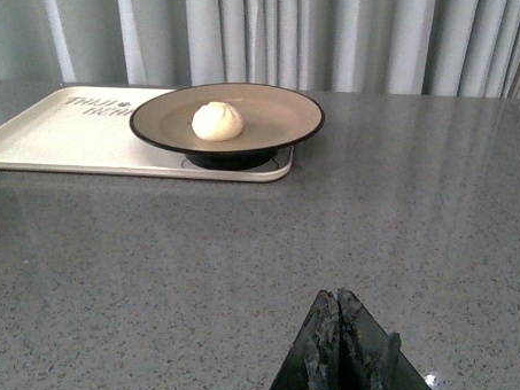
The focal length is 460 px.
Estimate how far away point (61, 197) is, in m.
0.468
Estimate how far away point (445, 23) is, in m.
0.744
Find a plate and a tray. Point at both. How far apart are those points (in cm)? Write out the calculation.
Plate: at (280, 116), depth ≈ 58.3 cm
Tray: at (76, 131), depth ≈ 60.9 cm
Difference in the image plane ≈ 27.4 cm
Depth difference = 60.9 - 58.3 = 2.6 cm
Total distance = √(difference in the image plane² + depth difference²) = √(27.4² + 2.6²) = 27.5 cm
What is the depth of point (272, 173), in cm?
49.0
